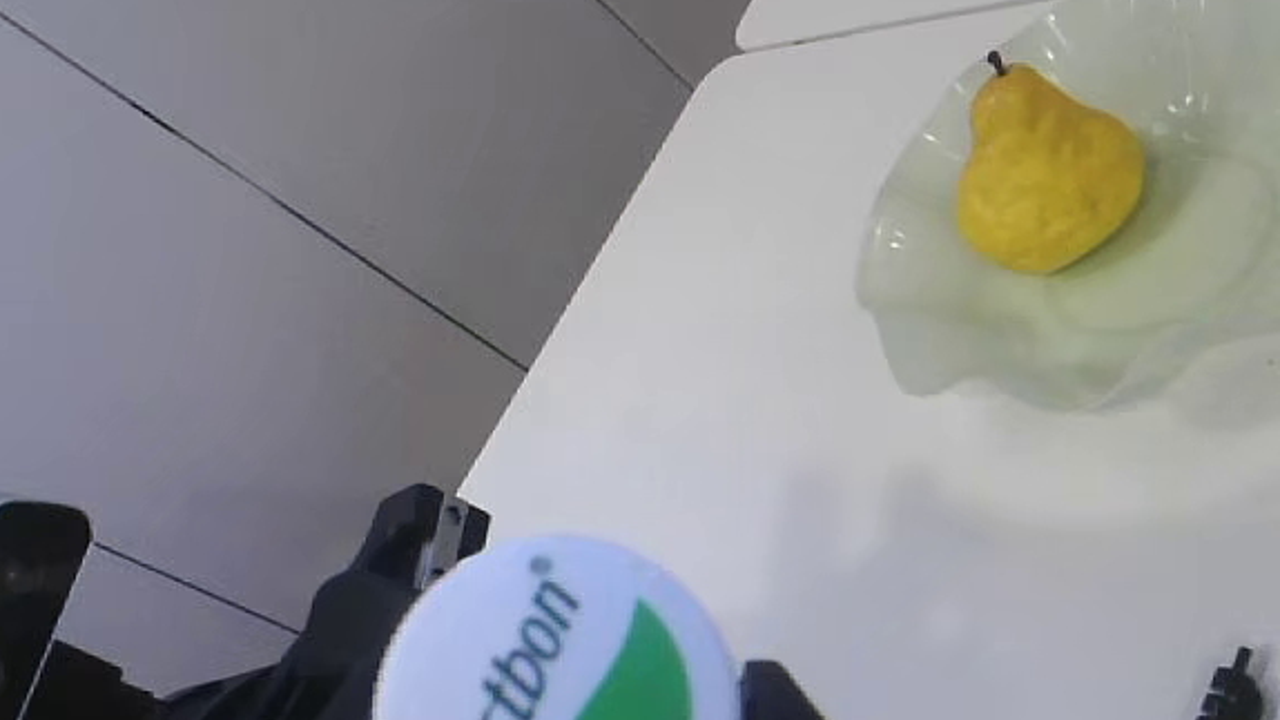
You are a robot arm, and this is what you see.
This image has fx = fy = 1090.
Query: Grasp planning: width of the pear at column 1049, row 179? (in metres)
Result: 0.071 m.
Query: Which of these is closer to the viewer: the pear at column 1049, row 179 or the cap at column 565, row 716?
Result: The cap.
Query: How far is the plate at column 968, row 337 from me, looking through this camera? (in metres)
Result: 0.480 m.
